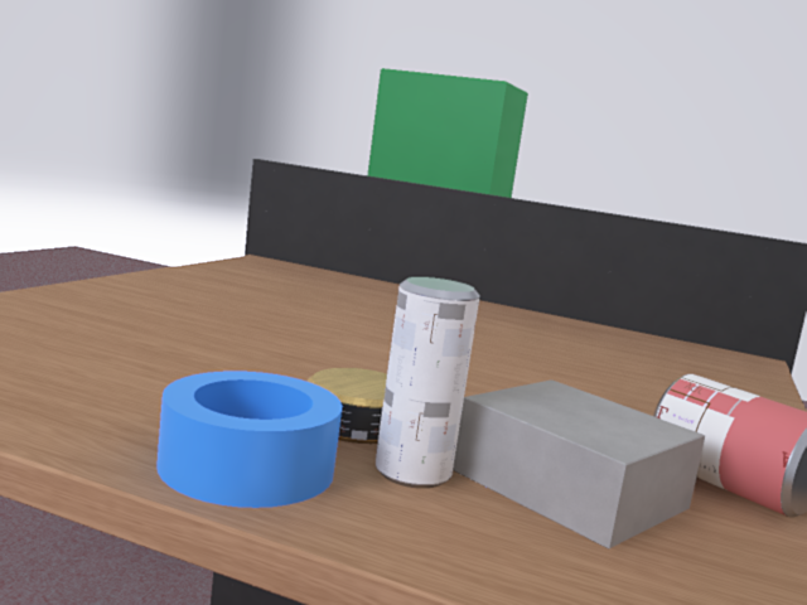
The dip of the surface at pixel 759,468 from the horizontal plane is 88°.
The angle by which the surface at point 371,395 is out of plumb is 88°.
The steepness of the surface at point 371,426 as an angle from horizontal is 90°.
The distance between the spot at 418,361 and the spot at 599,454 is 5 inches.
